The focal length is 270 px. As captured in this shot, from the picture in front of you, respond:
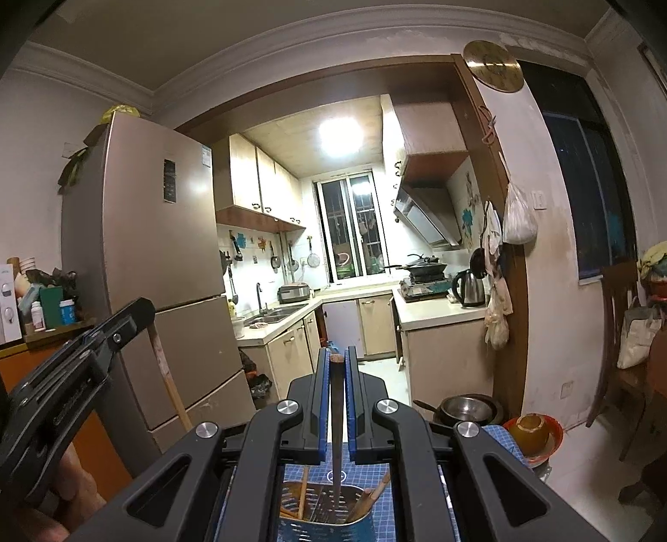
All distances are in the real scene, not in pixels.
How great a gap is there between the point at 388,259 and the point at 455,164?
1.932m

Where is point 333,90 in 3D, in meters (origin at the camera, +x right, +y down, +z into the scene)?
(0.000, -0.987, 1.207)

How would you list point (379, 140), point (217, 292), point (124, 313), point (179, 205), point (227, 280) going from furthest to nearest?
1. point (379, 140)
2. point (227, 280)
3. point (217, 292)
4. point (179, 205)
5. point (124, 313)

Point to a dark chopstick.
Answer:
(336, 427)

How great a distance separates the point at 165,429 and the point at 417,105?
1.901 meters

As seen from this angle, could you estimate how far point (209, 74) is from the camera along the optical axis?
1.213 metres

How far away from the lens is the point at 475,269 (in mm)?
1136

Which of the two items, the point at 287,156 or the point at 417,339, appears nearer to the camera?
the point at 417,339

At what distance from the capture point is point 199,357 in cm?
85.5

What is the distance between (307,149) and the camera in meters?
2.523

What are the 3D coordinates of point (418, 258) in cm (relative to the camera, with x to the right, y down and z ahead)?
(75.0, -11.1, 225.4)

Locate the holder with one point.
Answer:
(328,515)

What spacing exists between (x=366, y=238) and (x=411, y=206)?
124.4 centimetres

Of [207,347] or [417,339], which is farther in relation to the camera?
[417,339]

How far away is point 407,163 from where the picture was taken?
143.5 cm

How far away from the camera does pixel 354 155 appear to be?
288.0 centimetres

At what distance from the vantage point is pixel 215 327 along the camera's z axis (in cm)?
98.7

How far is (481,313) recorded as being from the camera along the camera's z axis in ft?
4.098

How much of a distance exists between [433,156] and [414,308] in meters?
0.938
